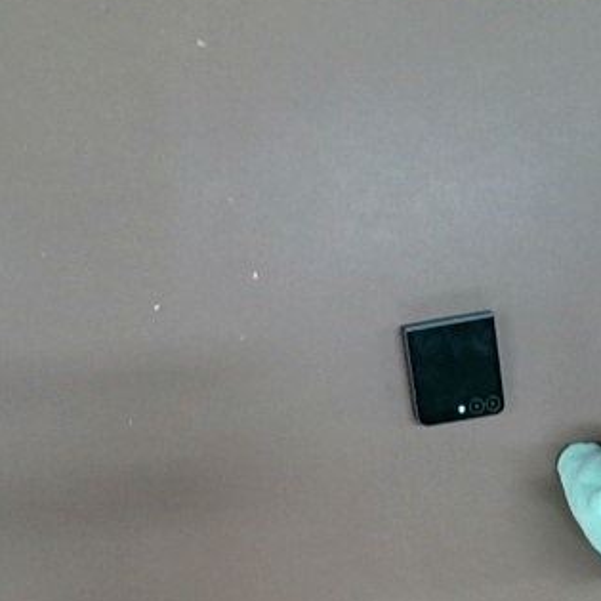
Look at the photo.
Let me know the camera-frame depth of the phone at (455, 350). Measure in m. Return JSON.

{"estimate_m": 0.587}

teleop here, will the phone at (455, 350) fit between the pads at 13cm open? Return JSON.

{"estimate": true}

